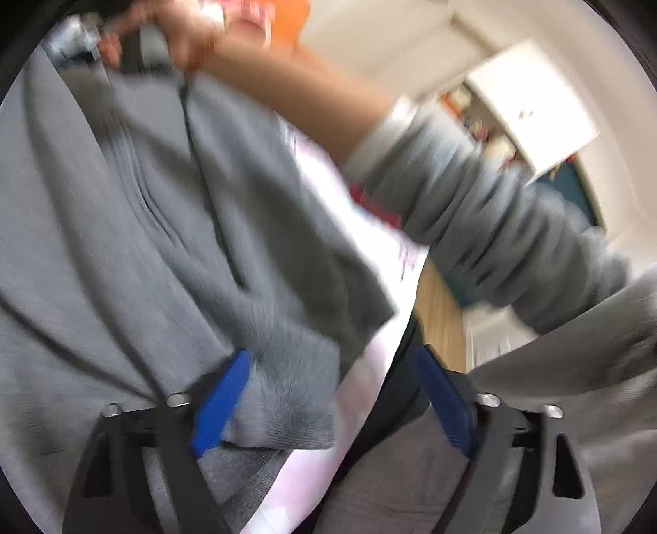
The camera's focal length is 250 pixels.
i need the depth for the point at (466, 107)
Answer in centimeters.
About 142.1 centimeters

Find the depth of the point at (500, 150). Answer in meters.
About 1.432 meters

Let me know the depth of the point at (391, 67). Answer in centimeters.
About 176.8 centimeters

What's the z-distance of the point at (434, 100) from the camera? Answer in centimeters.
About 145.8 centimeters

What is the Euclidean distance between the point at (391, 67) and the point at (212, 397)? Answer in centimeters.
About 281.1 centimeters

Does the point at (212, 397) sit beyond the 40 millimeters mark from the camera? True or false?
True

